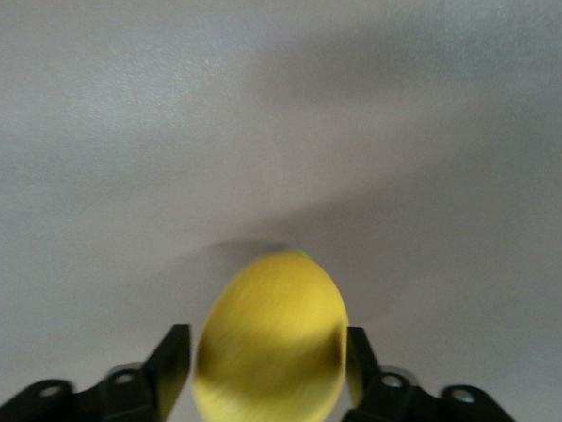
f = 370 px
> At which pixel can you see the lemon, and how far away, in cm?
270,346, 14 centimeters
> distance point 290,271 and point 394,98
Round it.
10 centimeters
> i need the depth for point 187,147
Round it.
18 centimeters
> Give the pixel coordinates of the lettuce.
not in view
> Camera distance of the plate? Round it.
plate not visible
